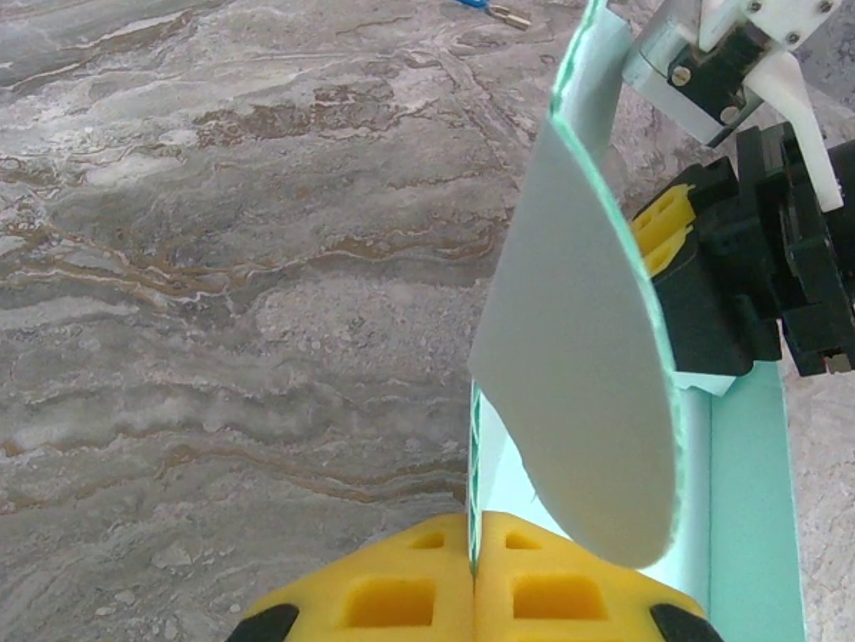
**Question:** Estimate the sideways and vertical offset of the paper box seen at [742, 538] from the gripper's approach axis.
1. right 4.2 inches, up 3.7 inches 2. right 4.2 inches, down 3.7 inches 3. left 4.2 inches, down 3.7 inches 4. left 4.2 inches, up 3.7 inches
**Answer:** 2

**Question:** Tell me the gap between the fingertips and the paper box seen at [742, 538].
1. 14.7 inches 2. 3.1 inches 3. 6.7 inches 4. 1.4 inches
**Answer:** 3

